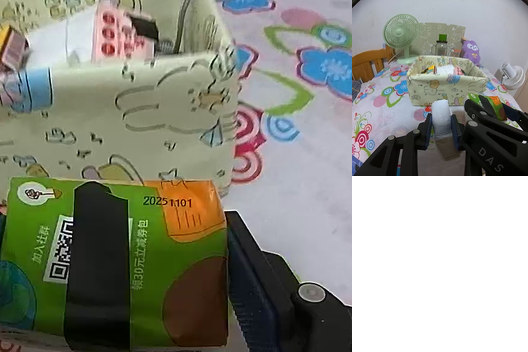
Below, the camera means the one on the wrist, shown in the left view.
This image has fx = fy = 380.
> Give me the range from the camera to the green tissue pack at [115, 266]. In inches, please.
I'd say 4.1 inches.
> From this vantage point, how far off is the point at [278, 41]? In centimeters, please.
The depth is 33.8 centimeters.
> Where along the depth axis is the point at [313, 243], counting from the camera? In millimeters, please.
200 millimeters.
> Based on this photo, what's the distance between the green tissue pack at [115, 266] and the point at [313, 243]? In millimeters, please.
Close to 135 millimeters.
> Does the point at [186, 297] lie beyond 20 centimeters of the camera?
No
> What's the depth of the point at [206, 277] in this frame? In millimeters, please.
Somewhere near 102 millimeters.
